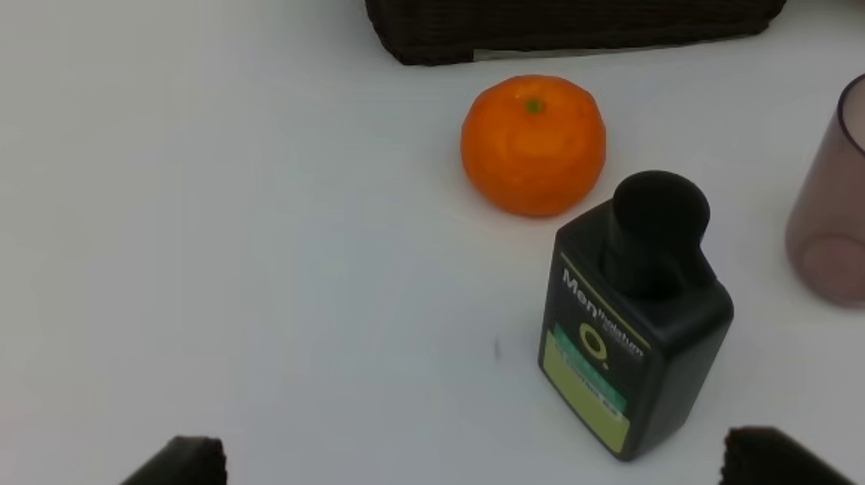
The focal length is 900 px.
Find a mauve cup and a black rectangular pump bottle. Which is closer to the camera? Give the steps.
Mauve cup: at (850, 229), depth ≈ 39.0 cm
Black rectangular pump bottle: at (639, 311), depth ≈ 31.5 cm
Depths: 31.5 < 39.0
Answer: black rectangular pump bottle
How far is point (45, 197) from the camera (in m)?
0.47
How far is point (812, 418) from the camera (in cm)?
40.0
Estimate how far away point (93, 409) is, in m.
0.40
